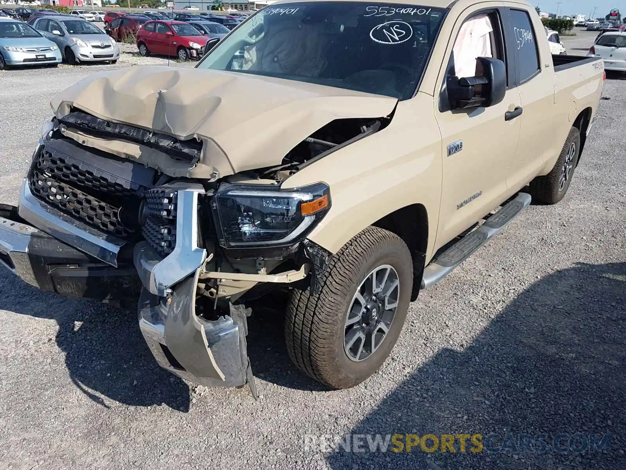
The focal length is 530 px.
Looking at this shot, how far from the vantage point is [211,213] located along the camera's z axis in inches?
89.0

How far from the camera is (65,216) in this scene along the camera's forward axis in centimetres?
276

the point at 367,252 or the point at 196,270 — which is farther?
the point at 367,252

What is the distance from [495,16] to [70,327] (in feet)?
11.9

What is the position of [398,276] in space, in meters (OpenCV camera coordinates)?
(0.47, 0.23, 2.98)

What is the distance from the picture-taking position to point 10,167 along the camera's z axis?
21.1 feet

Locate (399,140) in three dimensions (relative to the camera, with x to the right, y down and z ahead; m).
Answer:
(0.45, -0.49, 2.79)

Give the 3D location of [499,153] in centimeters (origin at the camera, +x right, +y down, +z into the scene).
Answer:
(131, -57, 376)

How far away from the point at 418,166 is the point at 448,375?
3.99 ft

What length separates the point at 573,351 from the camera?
3307 mm

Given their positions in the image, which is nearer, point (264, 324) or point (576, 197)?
point (264, 324)

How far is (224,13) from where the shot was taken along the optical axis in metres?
65.9

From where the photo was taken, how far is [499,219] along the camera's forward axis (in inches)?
169

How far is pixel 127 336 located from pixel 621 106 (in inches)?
518

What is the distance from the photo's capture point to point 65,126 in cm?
292

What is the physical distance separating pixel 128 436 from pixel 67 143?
61.3 inches

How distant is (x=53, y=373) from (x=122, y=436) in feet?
2.33

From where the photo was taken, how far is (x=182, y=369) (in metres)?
2.28

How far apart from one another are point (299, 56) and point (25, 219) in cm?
198

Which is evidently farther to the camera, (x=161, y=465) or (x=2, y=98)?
(x=2, y=98)

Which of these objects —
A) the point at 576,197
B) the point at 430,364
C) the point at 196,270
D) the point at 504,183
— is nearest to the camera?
the point at 196,270

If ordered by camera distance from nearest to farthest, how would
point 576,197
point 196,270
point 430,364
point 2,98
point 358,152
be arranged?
1. point 196,270
2. point 358,152
3. point 430,364
4. point 576,197
5. point 2,98

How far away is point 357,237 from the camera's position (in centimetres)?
262
